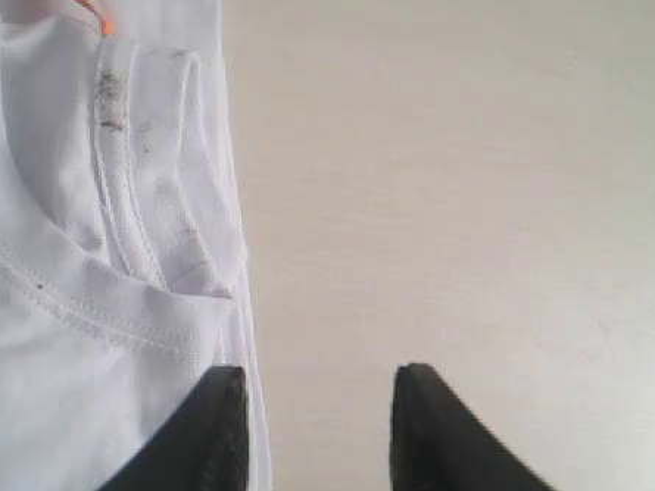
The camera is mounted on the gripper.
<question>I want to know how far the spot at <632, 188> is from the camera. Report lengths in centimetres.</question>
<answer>33.1 centimeters</answer>
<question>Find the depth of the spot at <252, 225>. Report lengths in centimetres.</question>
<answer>26.2 centimeters</answer>
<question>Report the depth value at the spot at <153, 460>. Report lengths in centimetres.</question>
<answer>8.6 centimeters</answer>
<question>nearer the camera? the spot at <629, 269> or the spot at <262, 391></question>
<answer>The spot at <262, 391></answer>
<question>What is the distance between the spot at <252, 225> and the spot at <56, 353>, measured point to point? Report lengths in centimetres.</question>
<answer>7.8 centimeters</answer>
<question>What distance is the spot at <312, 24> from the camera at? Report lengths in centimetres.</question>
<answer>28.0 centimeters</answer>
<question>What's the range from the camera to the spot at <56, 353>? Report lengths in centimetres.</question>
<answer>23.2 centimeters</answer>
